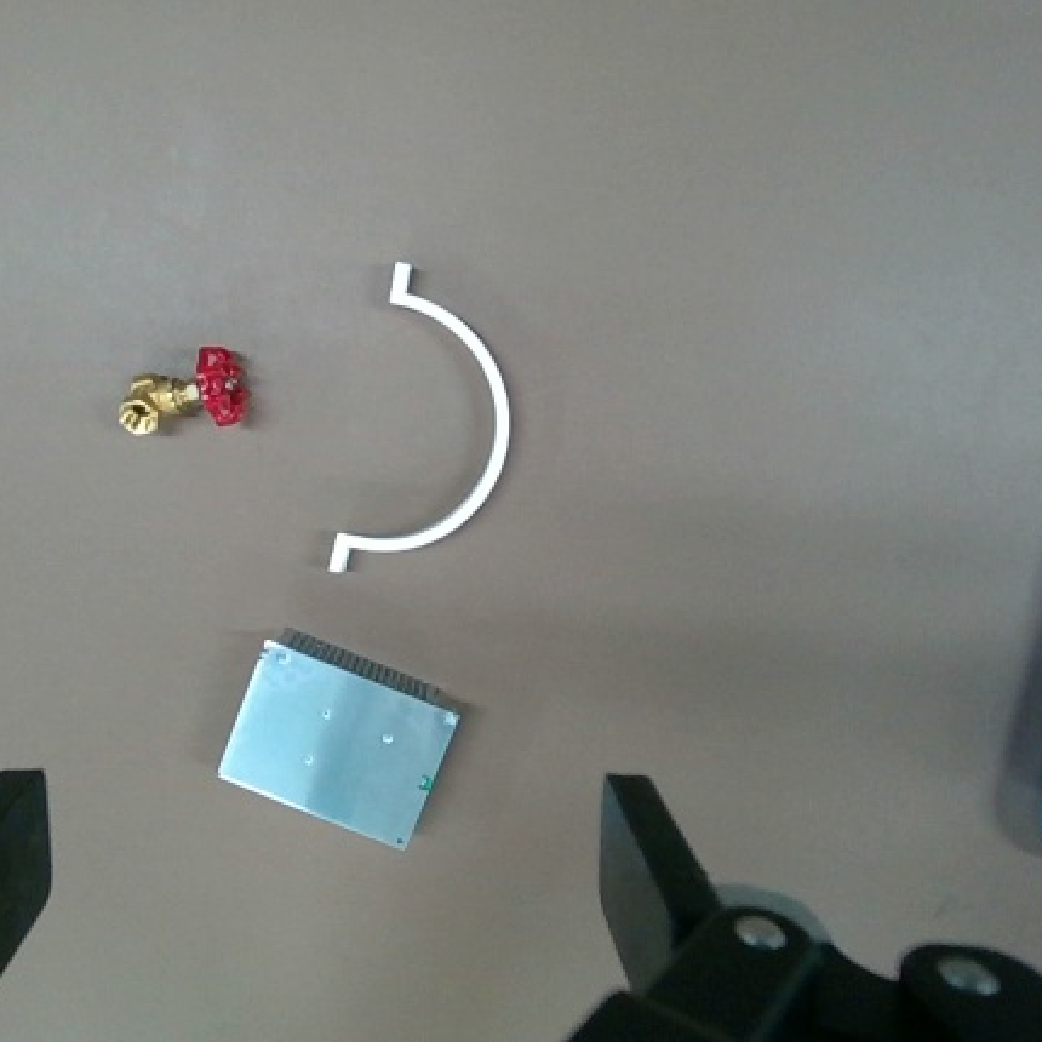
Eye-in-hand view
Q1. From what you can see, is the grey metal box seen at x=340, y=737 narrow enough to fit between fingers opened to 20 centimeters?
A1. yes

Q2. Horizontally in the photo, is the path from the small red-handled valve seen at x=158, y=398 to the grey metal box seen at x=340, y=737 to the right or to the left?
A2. right

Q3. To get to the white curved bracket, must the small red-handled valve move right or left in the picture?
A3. right

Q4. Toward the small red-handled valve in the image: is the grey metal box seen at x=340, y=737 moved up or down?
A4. up

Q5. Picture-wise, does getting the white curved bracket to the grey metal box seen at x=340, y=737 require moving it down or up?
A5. down

